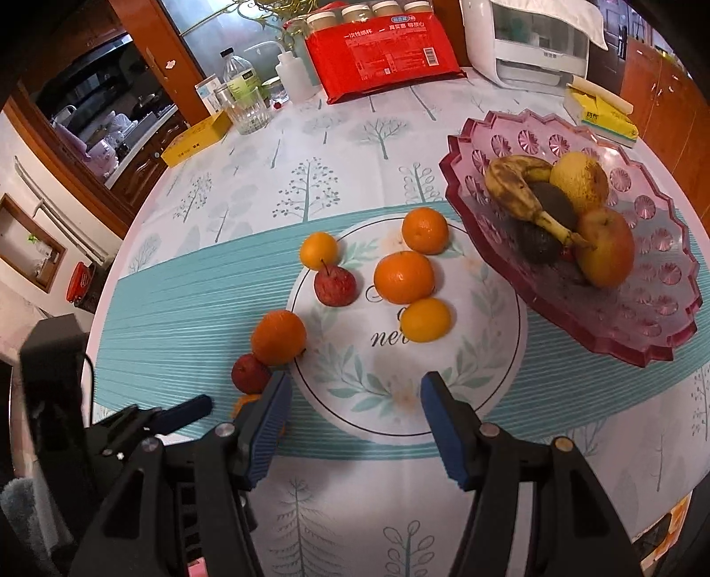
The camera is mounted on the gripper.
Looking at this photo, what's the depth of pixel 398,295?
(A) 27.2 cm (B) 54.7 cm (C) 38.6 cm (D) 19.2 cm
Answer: (D)
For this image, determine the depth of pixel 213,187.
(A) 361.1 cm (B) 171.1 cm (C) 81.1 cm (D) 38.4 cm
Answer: (D)
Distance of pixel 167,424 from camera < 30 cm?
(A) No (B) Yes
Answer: (B)
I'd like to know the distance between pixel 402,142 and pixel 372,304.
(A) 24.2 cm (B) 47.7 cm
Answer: (A)
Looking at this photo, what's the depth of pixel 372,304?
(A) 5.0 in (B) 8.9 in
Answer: (B)
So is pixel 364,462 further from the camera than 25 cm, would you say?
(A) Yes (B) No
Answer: (B)
